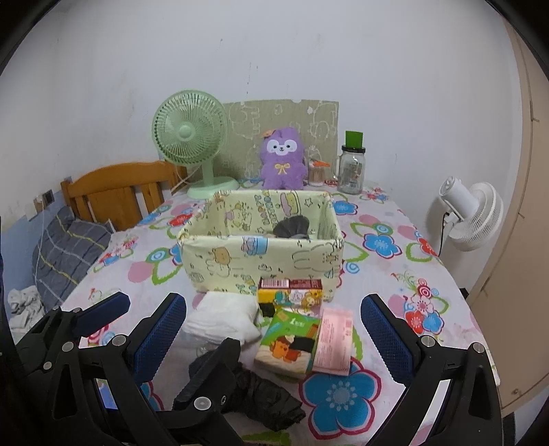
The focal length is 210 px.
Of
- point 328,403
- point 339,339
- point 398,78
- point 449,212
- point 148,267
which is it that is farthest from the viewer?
point 449,212

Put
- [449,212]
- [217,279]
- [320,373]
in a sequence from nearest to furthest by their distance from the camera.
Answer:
[320,373]
[217,279]
[449,212]

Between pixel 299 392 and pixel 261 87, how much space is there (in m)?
0.762

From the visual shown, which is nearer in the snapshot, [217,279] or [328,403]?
[328,403]

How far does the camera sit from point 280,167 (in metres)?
0.587

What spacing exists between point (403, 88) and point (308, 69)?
1.133 ft

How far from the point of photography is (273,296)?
0.229 metres

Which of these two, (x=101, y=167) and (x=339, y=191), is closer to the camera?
(x=339, y=191)

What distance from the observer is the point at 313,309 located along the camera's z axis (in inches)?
9.19

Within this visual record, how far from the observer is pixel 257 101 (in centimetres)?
60.1

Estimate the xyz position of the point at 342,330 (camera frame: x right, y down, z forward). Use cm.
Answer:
(8.0, 11.0, 21.6)

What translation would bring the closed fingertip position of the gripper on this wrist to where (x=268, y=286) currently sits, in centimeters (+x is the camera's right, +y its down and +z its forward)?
(-0.6, 2.1, 10.0)

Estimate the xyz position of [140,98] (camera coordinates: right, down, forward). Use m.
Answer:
(-0.530, -0.546, 0.585)

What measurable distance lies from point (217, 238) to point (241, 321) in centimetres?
9.3

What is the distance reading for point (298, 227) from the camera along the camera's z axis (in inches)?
12.83

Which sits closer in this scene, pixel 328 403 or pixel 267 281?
pixel 328 403

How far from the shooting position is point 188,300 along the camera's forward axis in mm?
278

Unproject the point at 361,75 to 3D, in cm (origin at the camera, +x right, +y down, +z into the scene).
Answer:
(29.4, -53.0, 50.9)

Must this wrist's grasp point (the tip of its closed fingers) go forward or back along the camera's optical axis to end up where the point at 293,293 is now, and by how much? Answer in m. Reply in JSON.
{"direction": "forward", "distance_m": 0.096}

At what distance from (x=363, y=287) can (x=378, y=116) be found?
609 mm

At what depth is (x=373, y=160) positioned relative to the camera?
2.167ft

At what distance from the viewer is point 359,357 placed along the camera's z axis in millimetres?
192

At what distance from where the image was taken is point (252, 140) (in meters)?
0.675

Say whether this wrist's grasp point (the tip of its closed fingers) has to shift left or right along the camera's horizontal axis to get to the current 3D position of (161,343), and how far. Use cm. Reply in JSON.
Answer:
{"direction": "left", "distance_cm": 5.1}

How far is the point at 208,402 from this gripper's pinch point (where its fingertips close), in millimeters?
81

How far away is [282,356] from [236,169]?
67.2 cm

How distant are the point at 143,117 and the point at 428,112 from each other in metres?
1.097
